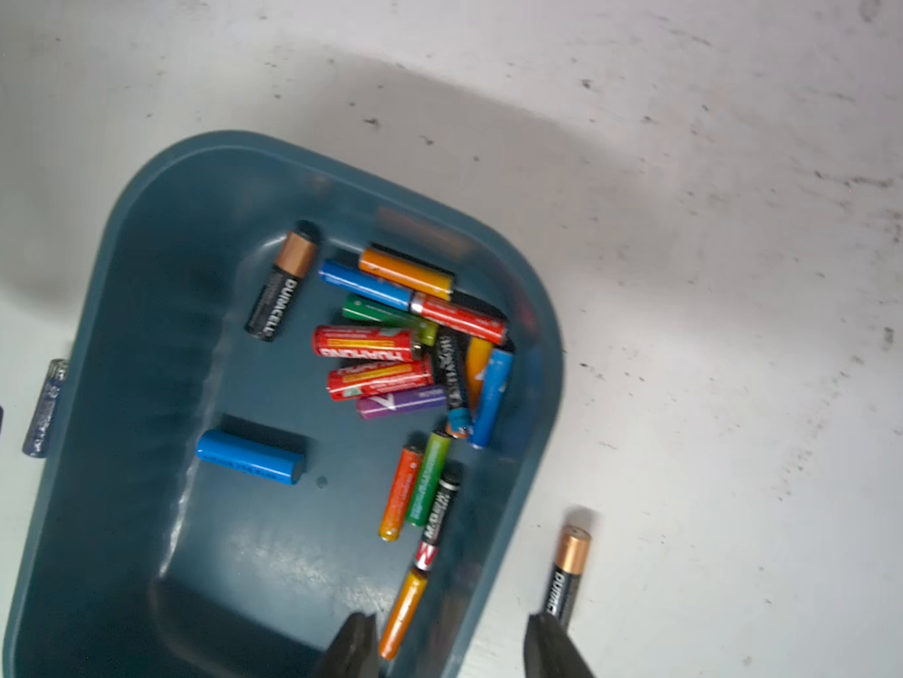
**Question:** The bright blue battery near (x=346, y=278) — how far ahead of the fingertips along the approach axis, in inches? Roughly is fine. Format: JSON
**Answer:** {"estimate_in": 5}

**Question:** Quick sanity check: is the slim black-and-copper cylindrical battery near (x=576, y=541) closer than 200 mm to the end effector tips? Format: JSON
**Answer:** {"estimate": true}

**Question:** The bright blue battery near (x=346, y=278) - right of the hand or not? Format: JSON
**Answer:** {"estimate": false}

